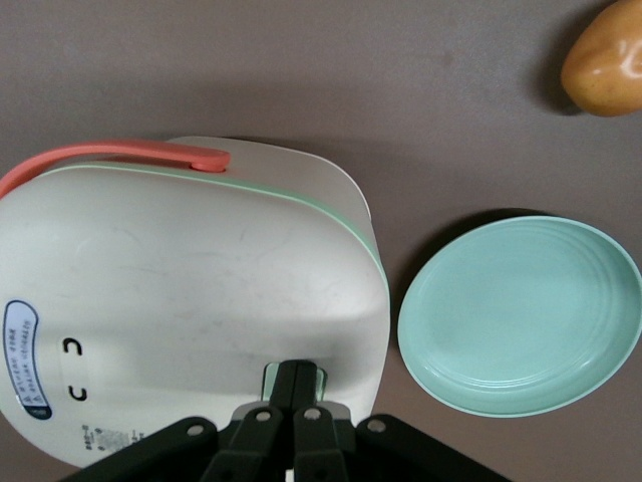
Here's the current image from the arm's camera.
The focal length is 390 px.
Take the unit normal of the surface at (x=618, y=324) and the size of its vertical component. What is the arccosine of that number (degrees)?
42 deg
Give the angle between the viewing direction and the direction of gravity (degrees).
22 deg
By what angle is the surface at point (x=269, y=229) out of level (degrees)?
50 deg
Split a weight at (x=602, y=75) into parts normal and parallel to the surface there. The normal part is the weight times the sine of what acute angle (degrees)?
60 deg
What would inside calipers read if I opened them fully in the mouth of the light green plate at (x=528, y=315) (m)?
0.187 m
